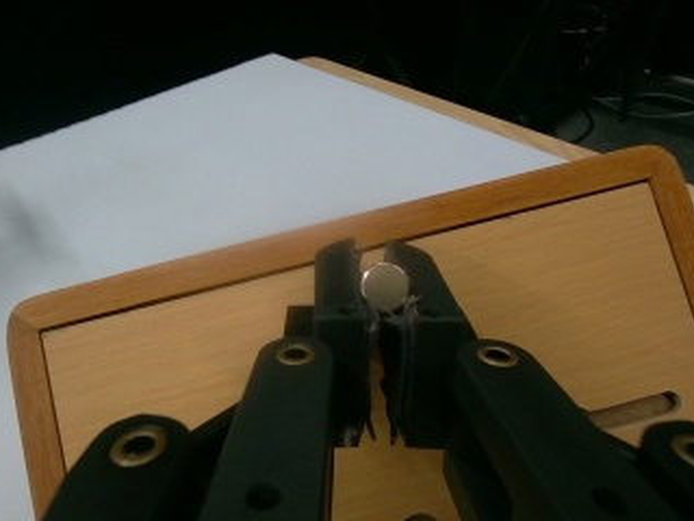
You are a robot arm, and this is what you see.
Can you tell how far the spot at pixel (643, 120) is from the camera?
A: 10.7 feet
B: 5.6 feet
B: 5.6 feet
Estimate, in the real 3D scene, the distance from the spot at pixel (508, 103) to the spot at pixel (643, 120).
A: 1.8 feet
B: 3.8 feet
A: 1.8 feet
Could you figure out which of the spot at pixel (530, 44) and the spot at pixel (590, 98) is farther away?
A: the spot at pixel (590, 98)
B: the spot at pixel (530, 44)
A: the spot at pixel (590, 98)
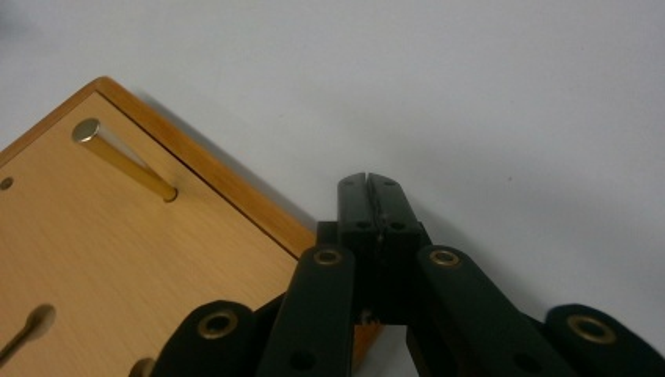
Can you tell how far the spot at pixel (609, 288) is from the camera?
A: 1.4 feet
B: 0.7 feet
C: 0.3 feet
C: 0.3 feet
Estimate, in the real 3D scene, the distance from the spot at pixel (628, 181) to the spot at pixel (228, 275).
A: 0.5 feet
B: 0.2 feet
A: 0.5 feet
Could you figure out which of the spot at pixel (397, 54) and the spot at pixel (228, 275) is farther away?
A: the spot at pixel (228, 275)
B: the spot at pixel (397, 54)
B: the spot at pixel (397, 54)
